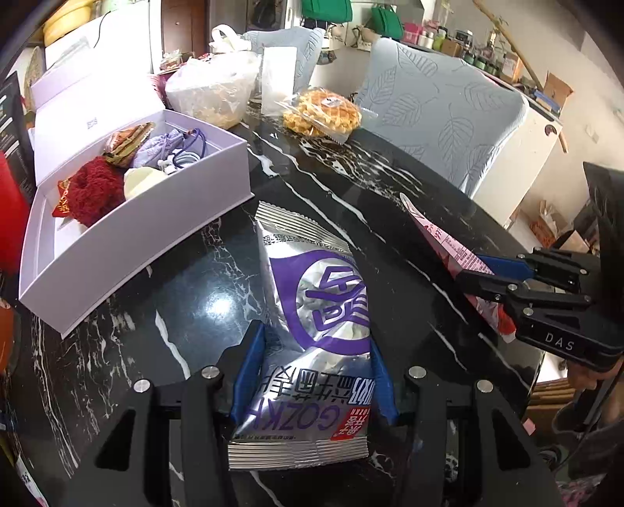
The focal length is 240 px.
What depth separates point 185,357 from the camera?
124mm

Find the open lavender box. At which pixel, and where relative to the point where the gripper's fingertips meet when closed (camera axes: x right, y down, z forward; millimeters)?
(129, 234), offset (-126, -55, 1)

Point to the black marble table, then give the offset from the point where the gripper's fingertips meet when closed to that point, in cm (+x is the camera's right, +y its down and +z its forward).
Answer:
(390,203), offset (8.1, -9.6, 9.8)

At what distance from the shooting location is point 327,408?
8.0cm

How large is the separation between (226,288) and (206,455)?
0.122m

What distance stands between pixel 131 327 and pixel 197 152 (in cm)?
19.5

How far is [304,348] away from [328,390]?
0.019m

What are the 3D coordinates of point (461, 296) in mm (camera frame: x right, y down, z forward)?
(125, 27, 169)

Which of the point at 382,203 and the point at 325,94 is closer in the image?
the point at 382,203

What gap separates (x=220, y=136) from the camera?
0.618 feet

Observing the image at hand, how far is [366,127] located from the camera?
1.809 feet

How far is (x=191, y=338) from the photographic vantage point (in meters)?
0.132

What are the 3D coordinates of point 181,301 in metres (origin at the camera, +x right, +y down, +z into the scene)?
(-0.088, 0.025, 0.146)

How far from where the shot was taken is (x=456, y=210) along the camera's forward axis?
23.9 centimetres

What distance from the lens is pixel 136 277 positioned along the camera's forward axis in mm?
151

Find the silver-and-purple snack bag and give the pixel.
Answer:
(316, 312)

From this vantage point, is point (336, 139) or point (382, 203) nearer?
point (382, 203)

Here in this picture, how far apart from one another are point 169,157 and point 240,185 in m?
0.119

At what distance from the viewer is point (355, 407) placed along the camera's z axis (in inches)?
3.30

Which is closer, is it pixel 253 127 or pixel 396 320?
pixel 396 320
